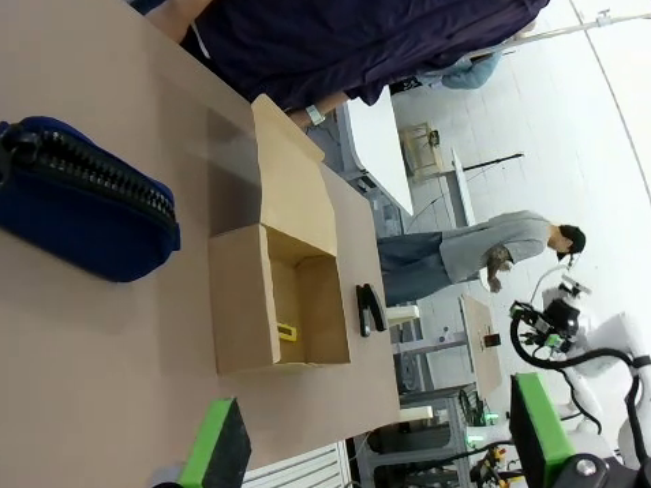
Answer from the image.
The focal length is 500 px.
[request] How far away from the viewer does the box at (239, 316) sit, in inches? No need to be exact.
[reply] approximately 24 inches
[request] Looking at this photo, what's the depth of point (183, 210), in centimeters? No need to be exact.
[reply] approximately 62 centimeters
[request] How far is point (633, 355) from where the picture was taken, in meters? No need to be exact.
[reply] approximately 0.91 meters
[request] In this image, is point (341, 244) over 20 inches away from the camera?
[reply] yes
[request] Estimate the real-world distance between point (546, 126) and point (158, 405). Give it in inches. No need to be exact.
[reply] approximately 182 inches
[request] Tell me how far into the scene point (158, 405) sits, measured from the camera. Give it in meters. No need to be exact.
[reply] approximately 0.50 meters
